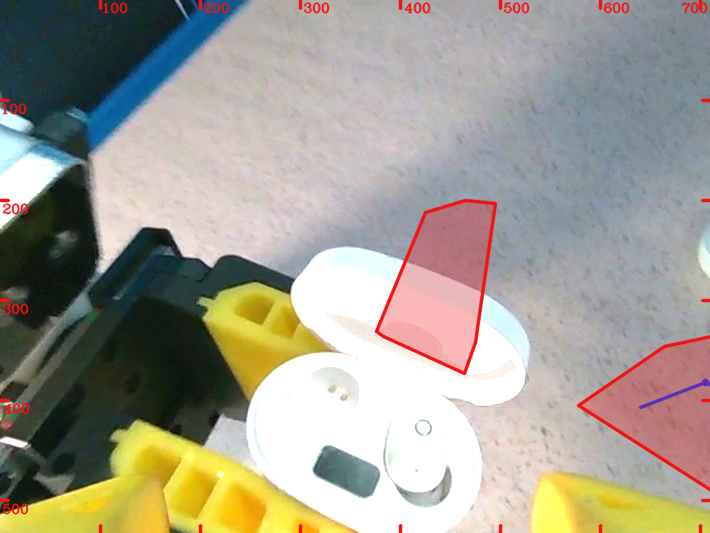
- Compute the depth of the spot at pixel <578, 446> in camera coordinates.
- about 328 mm
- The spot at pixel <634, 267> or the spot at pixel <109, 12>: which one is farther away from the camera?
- the spot at pixel <109, 12>
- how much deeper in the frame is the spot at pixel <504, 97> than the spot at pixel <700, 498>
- about 192 mm
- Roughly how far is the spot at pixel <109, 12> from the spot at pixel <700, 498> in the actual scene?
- about 700 mm
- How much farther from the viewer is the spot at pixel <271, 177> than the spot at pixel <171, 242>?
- about 320 mm
